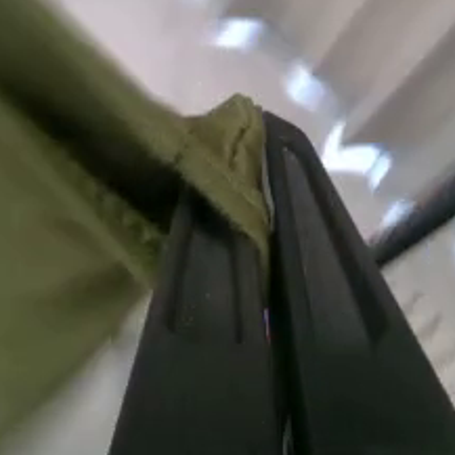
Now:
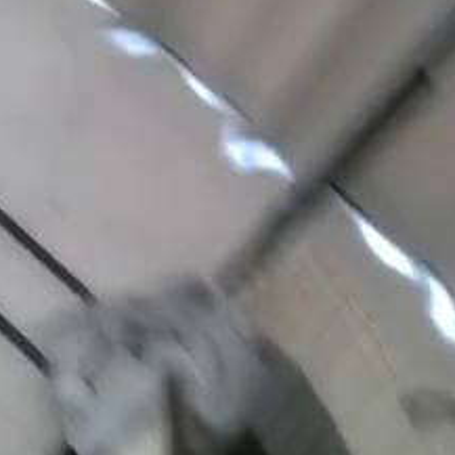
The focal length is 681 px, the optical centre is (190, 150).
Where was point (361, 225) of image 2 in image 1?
out of view
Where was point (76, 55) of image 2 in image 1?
[178, 47]
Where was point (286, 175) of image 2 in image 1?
[386, 182]
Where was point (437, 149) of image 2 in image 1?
out of view
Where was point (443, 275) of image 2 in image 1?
out of view
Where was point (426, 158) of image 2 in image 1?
out of view
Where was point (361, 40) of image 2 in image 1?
out of view
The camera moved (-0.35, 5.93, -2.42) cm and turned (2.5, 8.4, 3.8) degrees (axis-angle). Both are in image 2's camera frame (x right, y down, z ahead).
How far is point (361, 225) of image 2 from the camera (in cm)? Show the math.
Match in image 1: out of view, so can't triangulate
Depth ≈ 159.4 cm
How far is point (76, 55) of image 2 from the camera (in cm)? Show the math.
Match in image 1: (178, 47)
Lens distortion: small
Corrected for the turn = (178, 47) rotated by (-2.5, -8.4, -3.8) degrees = (72, 80)
Disparity in y = 80 − 55 = 25 px
Pixels from centre = 80 − 150 = -70 px
Depth = (focal length × move down − pixels from centre × move ahead) ÷ disparity = (681 × 5.93 − (-70) × (-2.42)) ÷ 25 = (4038.33 − 169.4) ÷ 25 = 3868.93 ÷ 25 = 154.8 cm
